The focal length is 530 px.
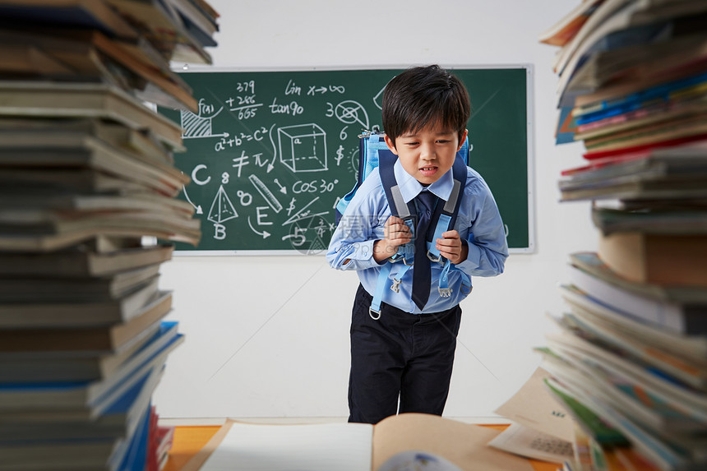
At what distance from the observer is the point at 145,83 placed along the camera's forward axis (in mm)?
568

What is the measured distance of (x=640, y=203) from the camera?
0.54 metres

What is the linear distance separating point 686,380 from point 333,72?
2.61 metres

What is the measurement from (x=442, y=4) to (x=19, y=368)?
9.11 feet

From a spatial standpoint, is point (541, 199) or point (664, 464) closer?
point (664, 464)

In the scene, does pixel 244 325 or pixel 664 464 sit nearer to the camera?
pixel 664 464

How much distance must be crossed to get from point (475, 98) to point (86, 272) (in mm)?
2588

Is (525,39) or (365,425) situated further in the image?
(525,39)

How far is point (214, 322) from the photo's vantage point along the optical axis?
285cm

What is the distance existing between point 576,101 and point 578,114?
0.6 inches

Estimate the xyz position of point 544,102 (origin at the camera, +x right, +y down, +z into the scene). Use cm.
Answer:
(100, -69, 278)

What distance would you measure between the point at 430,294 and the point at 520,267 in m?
1.52

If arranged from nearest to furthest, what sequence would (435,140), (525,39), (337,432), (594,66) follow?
(594,66), (337,432), (435,140), (525,39)

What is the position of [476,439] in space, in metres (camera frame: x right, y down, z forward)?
(0.16, 0.27, 0.71)

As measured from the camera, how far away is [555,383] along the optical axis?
596mm

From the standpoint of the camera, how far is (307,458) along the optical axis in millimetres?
648

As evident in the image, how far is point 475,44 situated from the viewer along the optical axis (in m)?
2.78

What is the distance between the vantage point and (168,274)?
2867mm

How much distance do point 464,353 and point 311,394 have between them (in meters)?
0.84

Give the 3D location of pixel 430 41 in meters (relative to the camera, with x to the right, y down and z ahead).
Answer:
(0.40, -1.01, 2.78)

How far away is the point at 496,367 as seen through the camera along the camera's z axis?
284cm

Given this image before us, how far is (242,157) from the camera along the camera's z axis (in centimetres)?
281

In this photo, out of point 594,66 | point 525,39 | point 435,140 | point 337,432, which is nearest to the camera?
point 594,66
